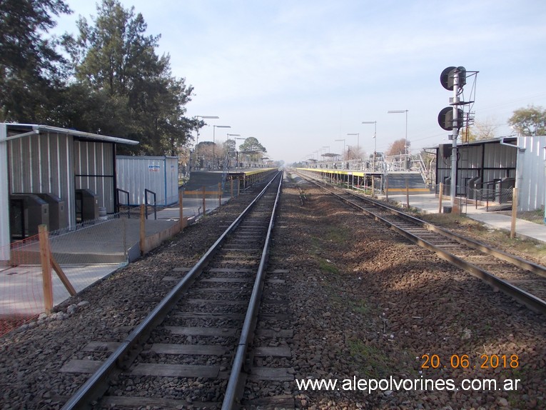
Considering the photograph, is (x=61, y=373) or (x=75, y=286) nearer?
(x=61, y=373)

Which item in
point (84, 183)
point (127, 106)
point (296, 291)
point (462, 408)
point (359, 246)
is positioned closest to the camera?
point (462, 408)

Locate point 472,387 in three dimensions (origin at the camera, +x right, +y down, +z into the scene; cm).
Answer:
(202, 185, 419)

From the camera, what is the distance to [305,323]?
18.5 ft

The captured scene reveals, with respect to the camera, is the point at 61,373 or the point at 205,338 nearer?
the point at 61,373

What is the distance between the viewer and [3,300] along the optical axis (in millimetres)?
6863

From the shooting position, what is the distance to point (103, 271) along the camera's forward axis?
8753 mm

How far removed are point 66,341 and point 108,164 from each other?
12.9 m

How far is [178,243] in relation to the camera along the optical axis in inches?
460

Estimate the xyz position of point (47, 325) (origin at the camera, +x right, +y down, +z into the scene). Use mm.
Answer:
(-3164, 1688, 5807)

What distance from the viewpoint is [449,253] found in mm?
9777

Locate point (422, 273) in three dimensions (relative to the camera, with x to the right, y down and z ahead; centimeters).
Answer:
(290, 133, 804)

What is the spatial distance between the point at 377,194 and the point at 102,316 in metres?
27.8

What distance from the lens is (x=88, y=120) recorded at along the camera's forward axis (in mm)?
24604

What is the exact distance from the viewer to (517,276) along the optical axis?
819 cm

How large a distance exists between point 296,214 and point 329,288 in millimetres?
11907

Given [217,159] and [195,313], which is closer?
[195,313]

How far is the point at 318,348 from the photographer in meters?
4.85

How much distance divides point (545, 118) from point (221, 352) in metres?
66.0

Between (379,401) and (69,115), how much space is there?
990 inches

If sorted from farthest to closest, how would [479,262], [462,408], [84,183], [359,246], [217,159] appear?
[217,159] → [84,183] → [359,246] → [479,262] → [462,408]

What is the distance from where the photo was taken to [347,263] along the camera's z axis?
10.0 meters

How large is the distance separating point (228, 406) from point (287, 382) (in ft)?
2.73
